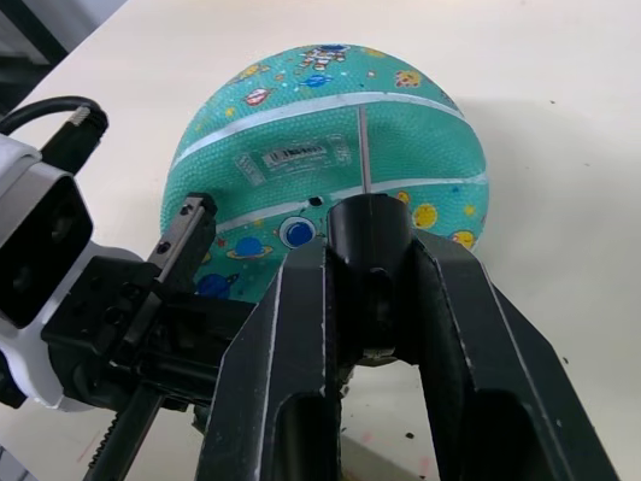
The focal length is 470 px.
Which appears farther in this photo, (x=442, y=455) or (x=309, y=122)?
(x=309, y=122)

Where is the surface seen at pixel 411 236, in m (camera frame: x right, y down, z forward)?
(0.017, -0.001, 0.090)

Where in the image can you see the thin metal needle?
(363, 145)

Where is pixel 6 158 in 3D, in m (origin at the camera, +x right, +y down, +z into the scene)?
(-0.091, -0.024, 0.133)

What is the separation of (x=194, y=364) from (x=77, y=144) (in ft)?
0.287

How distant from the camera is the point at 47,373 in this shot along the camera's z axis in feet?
0.561

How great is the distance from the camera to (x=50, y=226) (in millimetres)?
141

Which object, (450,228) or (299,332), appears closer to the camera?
(299,332)

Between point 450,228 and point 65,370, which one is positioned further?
point 450,228

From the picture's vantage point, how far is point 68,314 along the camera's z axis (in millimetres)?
159

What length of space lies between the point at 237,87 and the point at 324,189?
0.068 meters

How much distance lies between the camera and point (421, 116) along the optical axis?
20.7 cm

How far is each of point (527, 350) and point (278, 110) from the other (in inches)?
6.82

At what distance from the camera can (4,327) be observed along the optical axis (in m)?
0.153

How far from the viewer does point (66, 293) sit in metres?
0.162

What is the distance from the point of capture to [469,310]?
67mm

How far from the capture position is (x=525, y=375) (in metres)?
0.062

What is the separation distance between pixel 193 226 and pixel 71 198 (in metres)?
0.061
